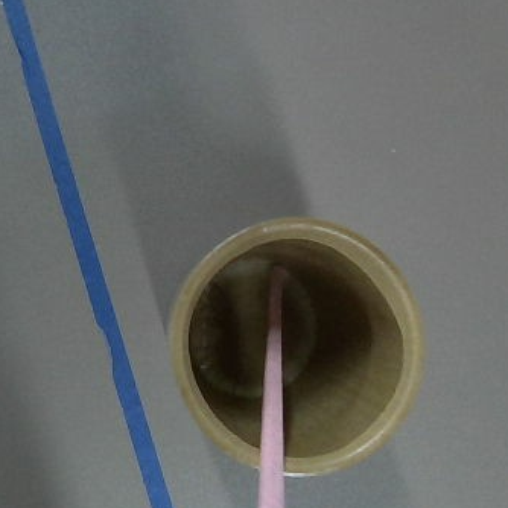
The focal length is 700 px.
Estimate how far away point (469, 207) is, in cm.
35.6
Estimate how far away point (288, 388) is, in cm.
33.4
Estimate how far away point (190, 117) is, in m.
0.35
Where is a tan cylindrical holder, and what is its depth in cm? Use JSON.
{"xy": [376, 368], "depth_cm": 25.4}
